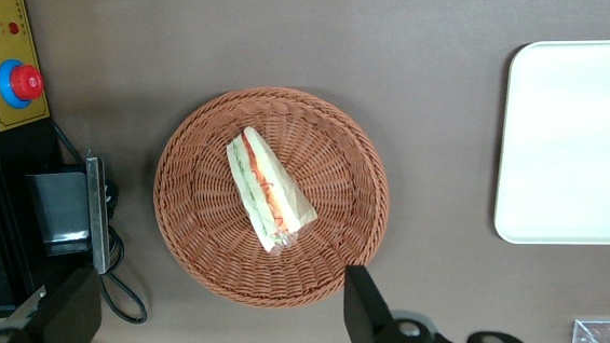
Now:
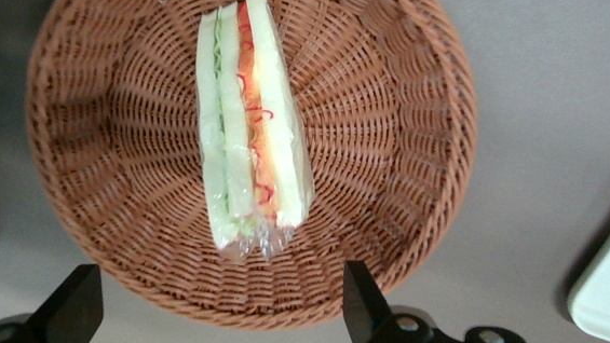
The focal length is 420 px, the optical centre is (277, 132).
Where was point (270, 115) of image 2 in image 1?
[271, 185]
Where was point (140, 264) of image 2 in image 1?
[238, 285]
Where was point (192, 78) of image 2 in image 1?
[231, 177]
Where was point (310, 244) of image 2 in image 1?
[327, 244]
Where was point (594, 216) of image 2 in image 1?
[484, 172]
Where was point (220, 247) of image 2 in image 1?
[269, 252]
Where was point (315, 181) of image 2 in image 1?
[314, 207]
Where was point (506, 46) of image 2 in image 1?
[387, 102]
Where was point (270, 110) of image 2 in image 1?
[271, 182]
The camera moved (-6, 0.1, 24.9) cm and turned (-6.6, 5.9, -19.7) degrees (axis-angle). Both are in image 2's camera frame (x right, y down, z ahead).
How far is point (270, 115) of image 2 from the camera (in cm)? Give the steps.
In image 1: (271, 185)
Lens distortion: small
Corrected for the turn = (271, 185) rotated by (6.6, -5.9, 19.7) degrees = (219, 125)
Disparity in x = 219 - 270 = -51 px
Pixels from centre = 219 - 277 = -58 px
Depth = (focal length · move right - pixels from centre · move ahead) / disparity = (420 · (-6) - (-58) · 24.9) / (-51) = (-2520 - (-1444.2)) / (-51) = -1075.8 / (-51) = 21.1 cm
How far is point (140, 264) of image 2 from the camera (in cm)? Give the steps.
In image 1: (238, 285)
Lens distortion: small
Corrected for the turn = (238, 285) rotated by (6.6, -5.9, 19.7) degrees = (156, 207)
Disparity in y = 207 - 264 = -57 px
Pixels from centre = 207 - 132 = 75 px
Depth = (focal length · move down - pixels from centre · move ahead) / disparity = (420 · 0.1 - 75 · 24.9) / (-57) = (42 - 1867.5) / (-57) = -1825.5 / (-57) = 32.0 cm
